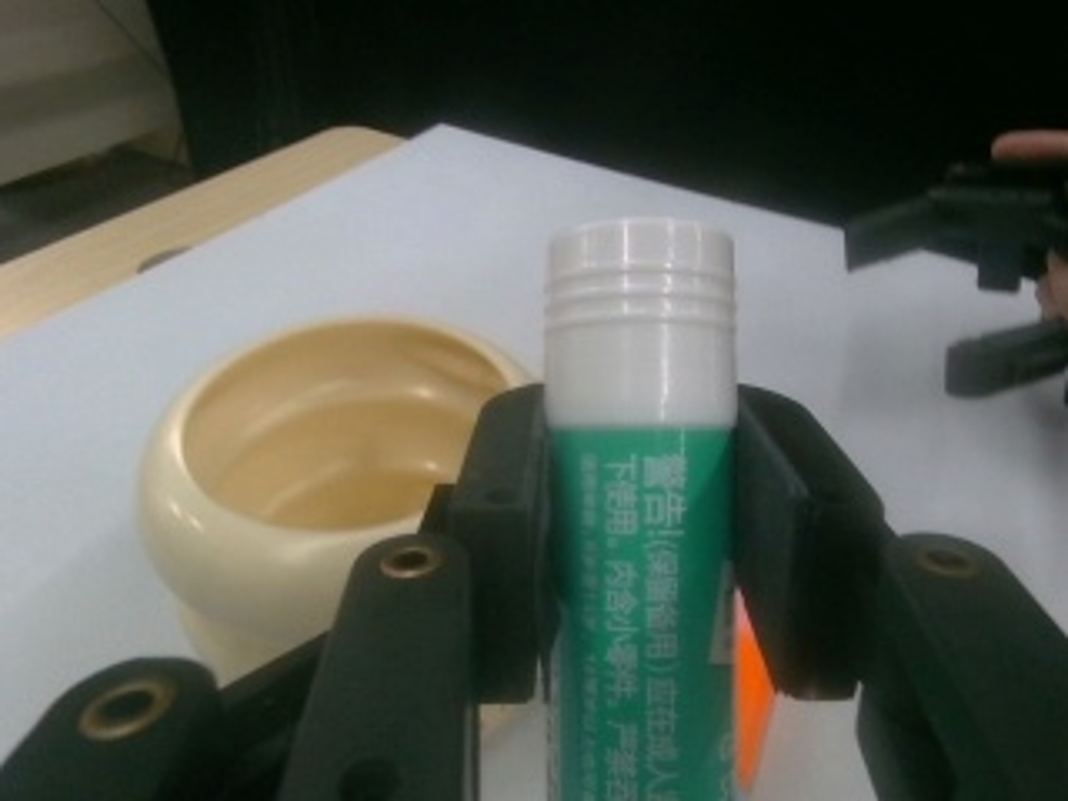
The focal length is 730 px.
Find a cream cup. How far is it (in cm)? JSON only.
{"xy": [308, 442], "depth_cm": 22.0}
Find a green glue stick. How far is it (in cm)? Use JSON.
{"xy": [639, 355], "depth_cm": 8.3}
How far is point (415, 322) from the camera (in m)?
0.207
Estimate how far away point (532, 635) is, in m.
0.072
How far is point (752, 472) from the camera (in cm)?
8.4
